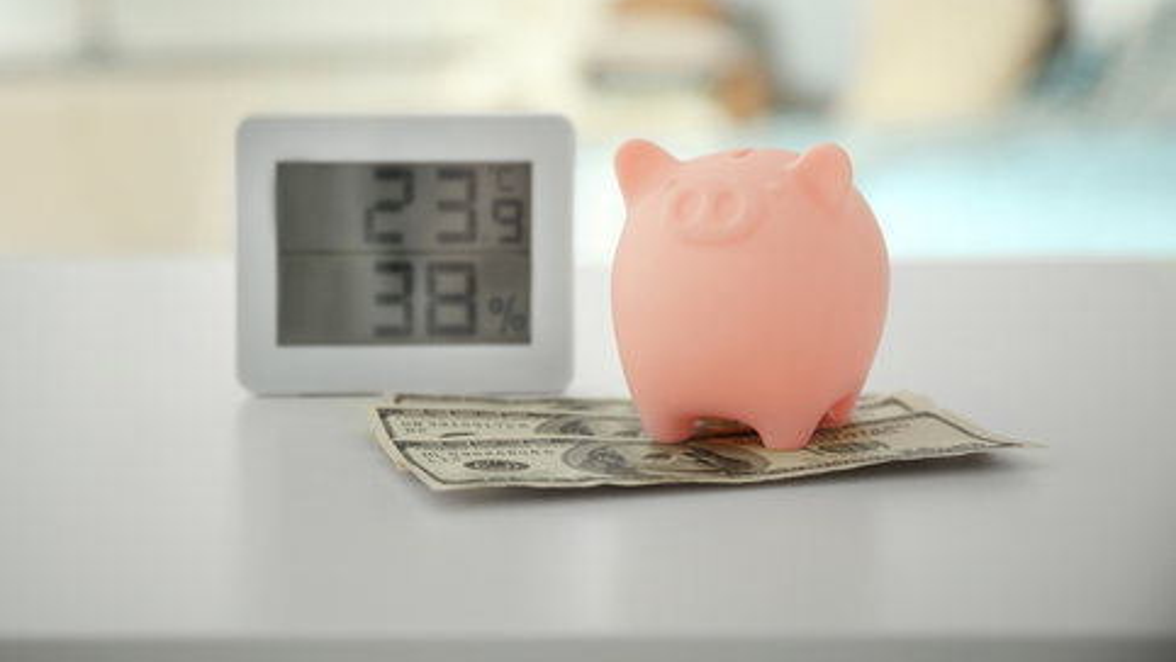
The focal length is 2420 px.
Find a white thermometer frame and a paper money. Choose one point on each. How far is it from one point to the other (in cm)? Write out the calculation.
White thermometer frame: at (405, 356), depth ~ 65.7 cm
Paper money: at (636, 456), depth ~ 57.5 cm
Gap across the image ~ 6.2 cm
Depth gap = 65.7 - 57.5 = 8.2 cm
Distance = sqrt(gap across the image**2 + depth gap**2) = sqrt(6.2**2 + 8.2**2) = 10.3 cm
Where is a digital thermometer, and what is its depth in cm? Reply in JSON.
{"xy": [405, 254], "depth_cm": 65.8}
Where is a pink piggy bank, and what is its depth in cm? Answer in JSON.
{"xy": [746, 290], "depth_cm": 56.9}
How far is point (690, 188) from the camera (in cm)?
58.0
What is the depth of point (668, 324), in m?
0.579
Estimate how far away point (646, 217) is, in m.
0.587
